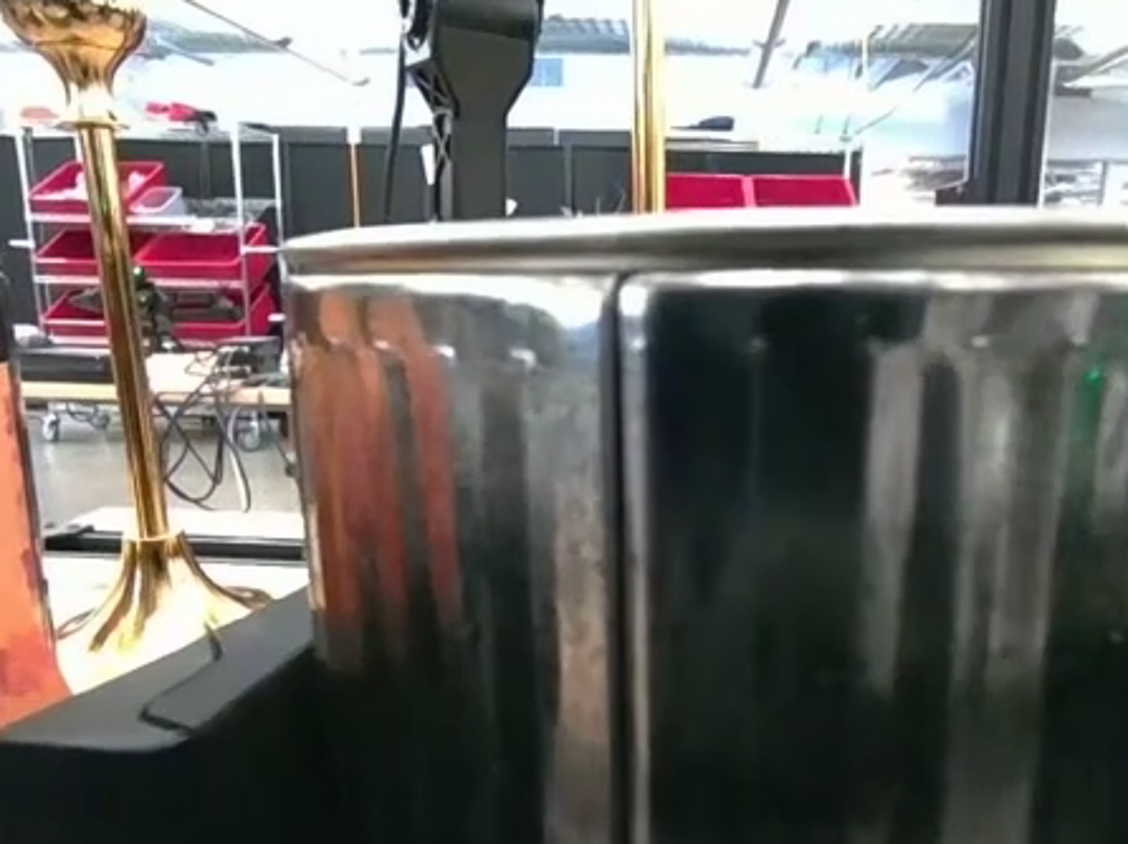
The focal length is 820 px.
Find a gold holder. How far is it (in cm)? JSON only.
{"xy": [74, 11], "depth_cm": 16.2}
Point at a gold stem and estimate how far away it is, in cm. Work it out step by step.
Position in the image: (97, 135)
Edge pixels: (93, 122), (156, 537)
Apparent size = √((156 − 93)² + (537 − 122)²) = 420 px
Physical size ≈ 9.4 cm
Distance from the camera = focal length × physical size / apparent size = 820 × 9.4 / 420 = 18.4 cm
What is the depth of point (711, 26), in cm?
403.1
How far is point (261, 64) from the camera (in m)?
4.41
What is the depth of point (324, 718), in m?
0.07
